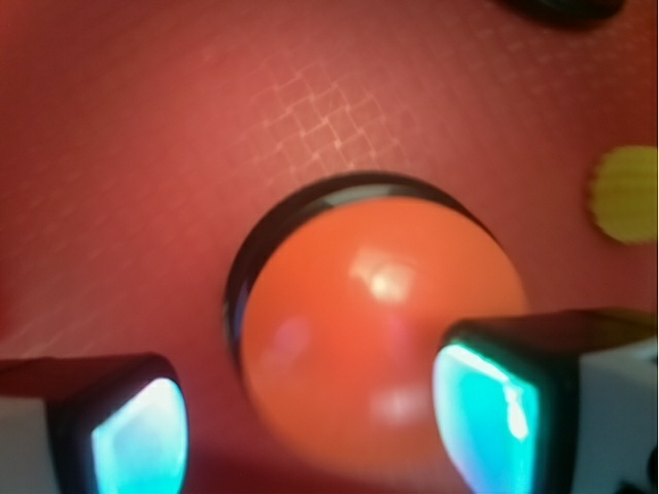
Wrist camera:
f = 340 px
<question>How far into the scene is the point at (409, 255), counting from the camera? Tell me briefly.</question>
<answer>From where the picture was taken, the point at (409, 255) is about 7.7 cm away.</answer>
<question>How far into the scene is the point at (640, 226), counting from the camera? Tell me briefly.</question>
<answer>From where the picture was taken, the point at (640, 226) is about 9.8 cm away.</answer>
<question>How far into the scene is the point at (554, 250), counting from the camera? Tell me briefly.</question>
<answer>From where the picture was taken, the point at (554, 250) is about 12.0 cm away.</answer>
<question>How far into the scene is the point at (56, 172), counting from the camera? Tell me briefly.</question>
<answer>From where the picture was taken, the point at (56, 172) is about 10.8 cm away.</answer>
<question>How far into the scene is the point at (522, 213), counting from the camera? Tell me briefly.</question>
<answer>From where the picture was taken, the point at (522, 213) is about 11.8 cm away.</answer>
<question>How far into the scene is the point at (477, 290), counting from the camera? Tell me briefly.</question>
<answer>From where the picture was taken, the point at (477, 290) is about 7.9 cm away.</answer>
